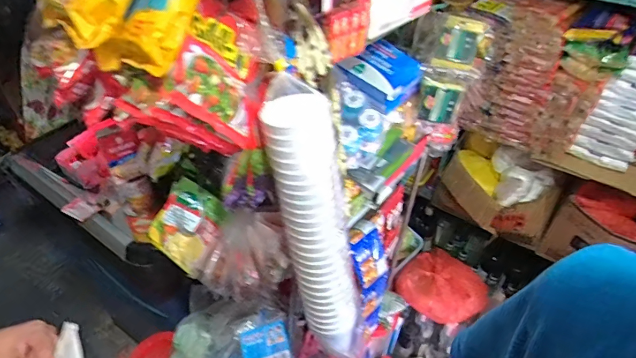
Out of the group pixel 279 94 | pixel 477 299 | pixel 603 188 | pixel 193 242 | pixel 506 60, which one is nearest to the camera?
pixel 279 94

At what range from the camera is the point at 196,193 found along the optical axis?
664 mm

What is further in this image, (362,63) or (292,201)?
(362,63)

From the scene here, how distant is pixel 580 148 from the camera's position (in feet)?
3.39

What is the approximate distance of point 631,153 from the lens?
0.99 metres

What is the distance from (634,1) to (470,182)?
0.60 metres

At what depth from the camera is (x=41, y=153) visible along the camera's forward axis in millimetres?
1125

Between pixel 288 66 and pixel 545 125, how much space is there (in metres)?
0.82

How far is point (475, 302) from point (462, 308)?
41mm

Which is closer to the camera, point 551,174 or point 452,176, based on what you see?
point 551,174

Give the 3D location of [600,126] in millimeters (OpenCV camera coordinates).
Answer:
(680, -127, 997)

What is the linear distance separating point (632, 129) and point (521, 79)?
0.904 ft

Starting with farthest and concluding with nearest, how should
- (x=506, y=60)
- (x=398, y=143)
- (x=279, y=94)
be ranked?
(x=506, y=60) → (x=398, y=143) → (x=279, y=94)

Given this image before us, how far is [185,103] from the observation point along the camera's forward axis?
40.3 cm

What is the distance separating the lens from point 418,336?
135.6 centimetres

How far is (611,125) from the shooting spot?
98.4 centimetres

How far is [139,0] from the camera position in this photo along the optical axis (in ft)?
1.31

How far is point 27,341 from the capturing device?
1.527 feet

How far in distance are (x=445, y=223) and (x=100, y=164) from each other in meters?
1.24

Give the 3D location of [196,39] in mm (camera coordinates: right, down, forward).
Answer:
(-124, -141, 421)

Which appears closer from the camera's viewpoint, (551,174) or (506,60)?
(506,60)

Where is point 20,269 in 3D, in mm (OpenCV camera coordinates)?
(-1228, 372, 1708)

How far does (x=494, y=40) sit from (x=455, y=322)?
2.671ft
